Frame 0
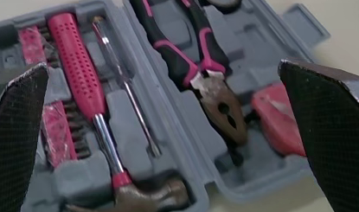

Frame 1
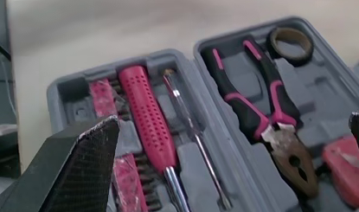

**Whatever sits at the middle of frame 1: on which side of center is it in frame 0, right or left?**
left

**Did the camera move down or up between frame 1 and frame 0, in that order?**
down

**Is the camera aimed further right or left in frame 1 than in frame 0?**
left

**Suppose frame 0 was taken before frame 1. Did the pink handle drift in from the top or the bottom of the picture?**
the top

